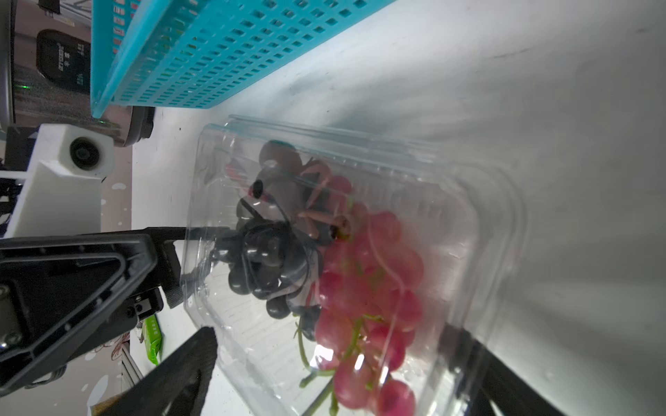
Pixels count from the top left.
Camera distance of pixel 262,37 in cm? A rough figure will do. 15 cm
Which is nearer in depth, pixel 427,65 or pixel 590,139? pixel 590,139
What's the camera depth reading for pixel 378,76 in cm? A rough figure will do. 15 cm
How far away from the viewer does pixel 519,287 sit in cm? A rough figure will do. 10 cm
Where along the depth axis is pixel 151,253, counting from the camera in cm? A rough figure will do. 12 cm
What distance separates pixel 151,191 from the camera in cm? A rough figure will do. 47 cm
